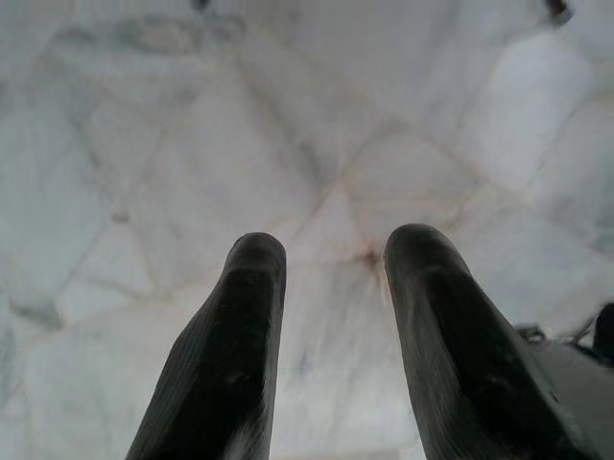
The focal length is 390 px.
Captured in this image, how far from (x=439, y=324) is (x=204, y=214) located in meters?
0.671

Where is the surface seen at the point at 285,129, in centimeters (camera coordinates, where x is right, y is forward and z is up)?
(-3.8, 69.8, 17.9)

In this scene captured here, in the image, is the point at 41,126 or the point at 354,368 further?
the point at 41,126

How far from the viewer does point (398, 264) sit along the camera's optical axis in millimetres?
91

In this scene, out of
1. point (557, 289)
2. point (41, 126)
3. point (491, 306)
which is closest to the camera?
point (491, 306)

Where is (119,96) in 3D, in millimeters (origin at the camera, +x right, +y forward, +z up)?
(-383, 793, 273)

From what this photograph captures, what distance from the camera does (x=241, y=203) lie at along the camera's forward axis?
696 millimetres

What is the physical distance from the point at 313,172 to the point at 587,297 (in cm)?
49.2

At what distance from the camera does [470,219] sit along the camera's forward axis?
0.651 meters

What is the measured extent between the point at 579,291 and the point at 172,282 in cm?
68.9

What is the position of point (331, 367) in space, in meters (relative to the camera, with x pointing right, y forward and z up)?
(0.043, 0.661, -0.237)

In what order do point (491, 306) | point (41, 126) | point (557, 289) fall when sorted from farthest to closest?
point (41, 126) → point (557, 289) → point (491, 306)

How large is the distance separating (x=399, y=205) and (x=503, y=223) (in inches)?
6.84

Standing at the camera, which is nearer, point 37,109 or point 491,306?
point 491,306

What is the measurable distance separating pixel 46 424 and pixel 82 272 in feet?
1.005

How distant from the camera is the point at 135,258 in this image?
0.719 meters

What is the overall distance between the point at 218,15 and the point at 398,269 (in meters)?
0.794

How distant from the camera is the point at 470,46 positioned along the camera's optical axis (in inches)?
26.58

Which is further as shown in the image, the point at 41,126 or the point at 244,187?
the point at 41,126

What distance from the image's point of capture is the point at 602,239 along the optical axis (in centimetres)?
61.9

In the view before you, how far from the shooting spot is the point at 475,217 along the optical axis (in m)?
0.650

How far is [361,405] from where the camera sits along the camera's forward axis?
2.145 ft

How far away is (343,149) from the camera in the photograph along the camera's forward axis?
2.243ft
